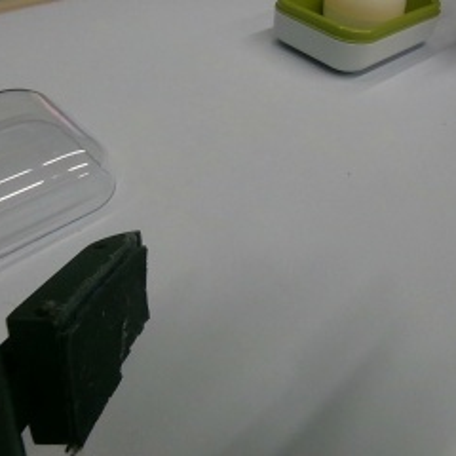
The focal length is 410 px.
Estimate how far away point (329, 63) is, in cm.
31.5
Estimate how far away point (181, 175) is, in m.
0.231
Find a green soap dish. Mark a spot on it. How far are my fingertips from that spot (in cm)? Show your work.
Where the fingertips would meet: at (307, 255), depth: about 11.4 cm
Green soap dish: at (348, 48), depth: about 29.9 cm
Ahead = object depth - fingertip depth = 29.9 - 11.4 = 18.5 cm
Right of the fingertips: about 4.6 cm
Down from the fingertips: about -13.9 cm
Total distance = sqrt(ahead^2 + right^2 + down^2) = sqrt(18.5^2 + 4.6^2 + (-13.9)^2) = 23.6 cm
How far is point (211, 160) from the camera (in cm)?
24.1
